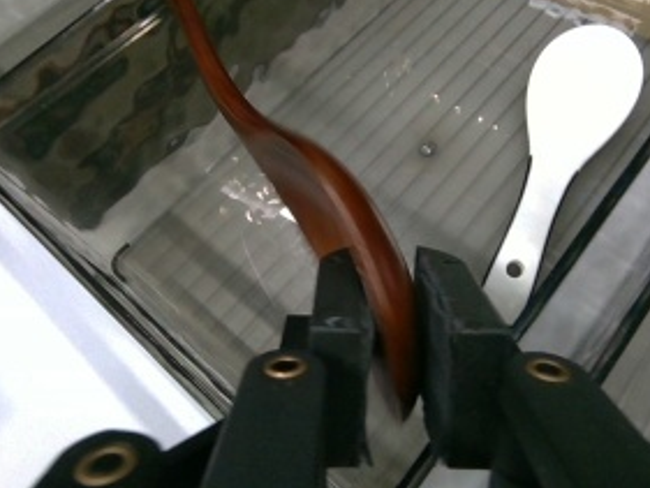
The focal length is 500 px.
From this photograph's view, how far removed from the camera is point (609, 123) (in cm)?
19.4

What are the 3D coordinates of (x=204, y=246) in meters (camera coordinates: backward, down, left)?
(-0.213, 0.001, 0.050)

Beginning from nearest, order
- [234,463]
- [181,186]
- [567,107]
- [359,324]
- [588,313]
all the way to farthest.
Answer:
[234,463]
[359,324]
[588,313]
[567,107]
[181,186]

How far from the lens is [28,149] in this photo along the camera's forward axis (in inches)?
6.58

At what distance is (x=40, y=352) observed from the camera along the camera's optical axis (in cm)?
20.2

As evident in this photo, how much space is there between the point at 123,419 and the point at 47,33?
23.4 centimetres

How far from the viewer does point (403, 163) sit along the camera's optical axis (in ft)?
0.71

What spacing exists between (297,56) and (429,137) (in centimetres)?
8.1

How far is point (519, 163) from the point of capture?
21.0cm

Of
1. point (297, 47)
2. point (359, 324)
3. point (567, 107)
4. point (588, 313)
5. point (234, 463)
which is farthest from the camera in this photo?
point (297, 47)

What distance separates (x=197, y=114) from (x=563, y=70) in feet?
0.51

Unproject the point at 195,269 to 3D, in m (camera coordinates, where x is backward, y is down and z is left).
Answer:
(-0.208, 0.011, 0.053)

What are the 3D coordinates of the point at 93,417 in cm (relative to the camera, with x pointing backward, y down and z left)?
(-18.6, 6.4, 8.5)

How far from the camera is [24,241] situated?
23.0cm

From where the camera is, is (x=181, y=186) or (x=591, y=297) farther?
(x=181, y=186)

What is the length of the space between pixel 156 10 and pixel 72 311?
0.12m

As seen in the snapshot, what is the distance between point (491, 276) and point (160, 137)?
14.7 cm

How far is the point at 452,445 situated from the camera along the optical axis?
74 mm

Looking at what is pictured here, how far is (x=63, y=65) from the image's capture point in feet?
0.57

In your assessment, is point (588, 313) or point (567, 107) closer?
point (588, 313)

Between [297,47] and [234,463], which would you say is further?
[297,47]

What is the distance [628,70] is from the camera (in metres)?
0.20

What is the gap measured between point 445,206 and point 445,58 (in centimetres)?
8.5
